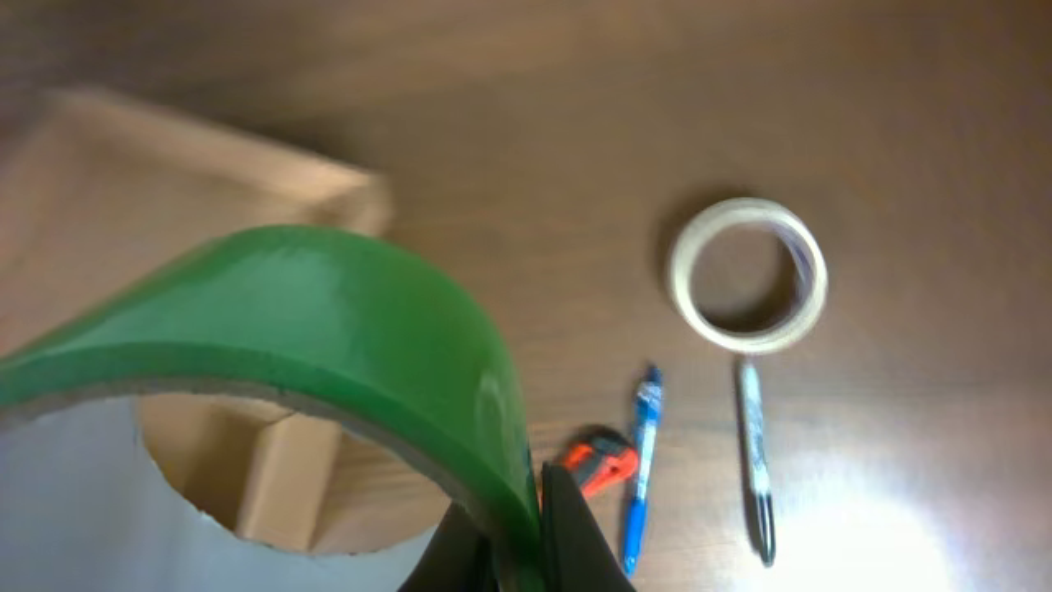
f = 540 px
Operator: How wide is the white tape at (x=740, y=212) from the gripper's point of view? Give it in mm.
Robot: 98 mm
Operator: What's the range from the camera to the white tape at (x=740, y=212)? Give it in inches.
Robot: 13.2 in
